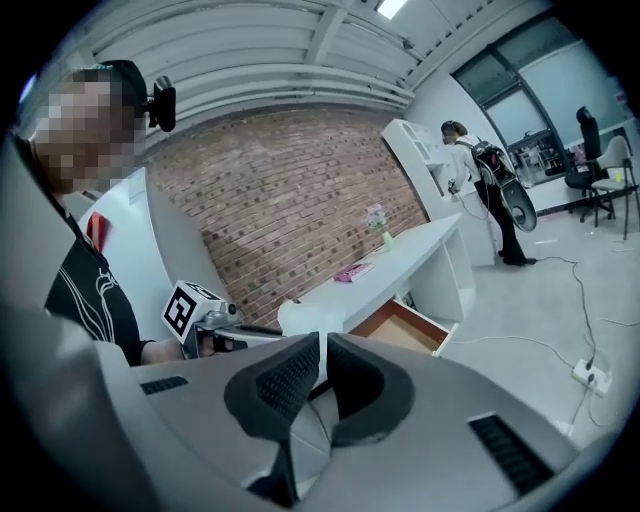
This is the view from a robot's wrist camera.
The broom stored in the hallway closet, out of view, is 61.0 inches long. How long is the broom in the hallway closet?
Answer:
The broom in the hallway closet is 61.0 inches long.
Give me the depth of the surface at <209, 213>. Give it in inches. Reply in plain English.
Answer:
The surface at <209, 213> sits 36.6 in from the camera.
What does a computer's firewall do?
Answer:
Blocks unwanted network traffic
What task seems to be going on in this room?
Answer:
Recording demonstrations with hand-held grippers
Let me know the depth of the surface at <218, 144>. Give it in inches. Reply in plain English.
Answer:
From the viewpoint of this photo, the surface at <218, 144> is 38.8 in away.
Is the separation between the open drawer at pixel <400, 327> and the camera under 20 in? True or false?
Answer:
false
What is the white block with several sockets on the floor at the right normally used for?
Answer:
Supplying power to several plugs
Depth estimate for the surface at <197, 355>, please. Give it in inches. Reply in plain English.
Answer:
The camera sees the surface at <197, 355> at a depth of 5.2 in.
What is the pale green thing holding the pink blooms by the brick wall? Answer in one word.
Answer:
Vase
